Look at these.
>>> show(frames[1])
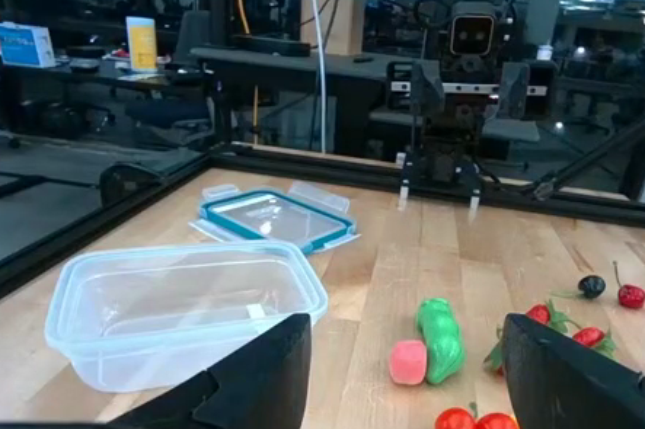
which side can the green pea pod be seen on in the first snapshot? Right
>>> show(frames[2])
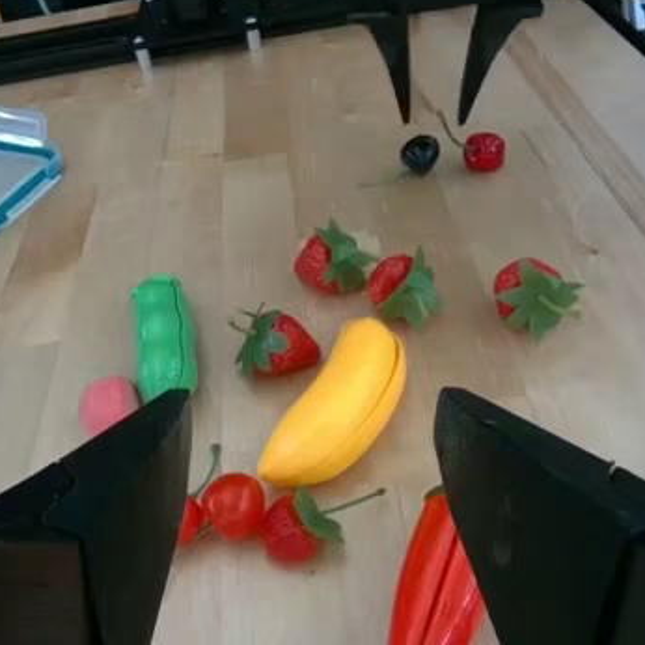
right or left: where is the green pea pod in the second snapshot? Left
